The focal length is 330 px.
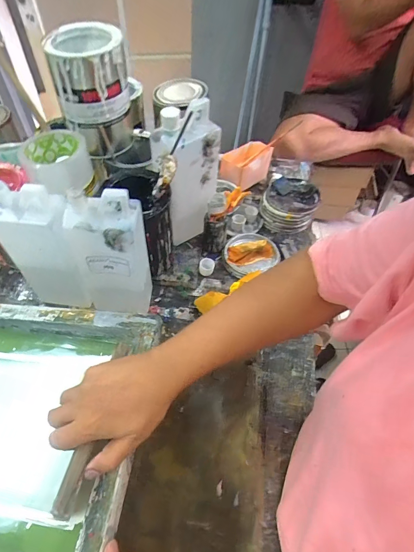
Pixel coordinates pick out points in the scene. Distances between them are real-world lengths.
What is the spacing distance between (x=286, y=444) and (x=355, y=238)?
28.4cm

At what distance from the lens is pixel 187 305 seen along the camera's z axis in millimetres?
578

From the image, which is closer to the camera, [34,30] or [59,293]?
[59,293]

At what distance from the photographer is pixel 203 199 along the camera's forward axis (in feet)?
1.990

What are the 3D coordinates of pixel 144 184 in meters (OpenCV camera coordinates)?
(-0.103, -0.135, 0.539)

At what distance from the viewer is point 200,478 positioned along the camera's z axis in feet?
1.689

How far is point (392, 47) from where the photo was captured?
1702 mm

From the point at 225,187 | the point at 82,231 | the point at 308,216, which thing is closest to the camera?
the point at 82,231

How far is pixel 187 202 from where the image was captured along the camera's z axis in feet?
1.944

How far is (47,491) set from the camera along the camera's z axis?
0.350 metres

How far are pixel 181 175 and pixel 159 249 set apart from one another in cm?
11.7

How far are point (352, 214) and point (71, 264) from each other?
187.3cm

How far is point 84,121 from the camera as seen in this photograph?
0.515 m

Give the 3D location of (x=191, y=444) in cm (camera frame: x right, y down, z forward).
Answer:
(-2.9, 29.4, 52.8)

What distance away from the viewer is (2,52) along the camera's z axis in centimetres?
162.4

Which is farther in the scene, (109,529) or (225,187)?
(225,187)

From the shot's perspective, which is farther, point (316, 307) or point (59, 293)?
point (59, 293)

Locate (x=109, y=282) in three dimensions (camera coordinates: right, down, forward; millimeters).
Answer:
(-152, 14, 493)

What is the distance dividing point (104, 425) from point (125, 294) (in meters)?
0.253

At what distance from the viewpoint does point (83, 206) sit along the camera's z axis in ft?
1.350

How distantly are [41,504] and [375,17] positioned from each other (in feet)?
5.902

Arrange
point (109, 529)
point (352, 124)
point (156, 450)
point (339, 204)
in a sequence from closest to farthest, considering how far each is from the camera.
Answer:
point (109, 529) < point (156, 450) < point (352, 124) < point (339, 204)

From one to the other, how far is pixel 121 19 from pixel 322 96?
3.701ft
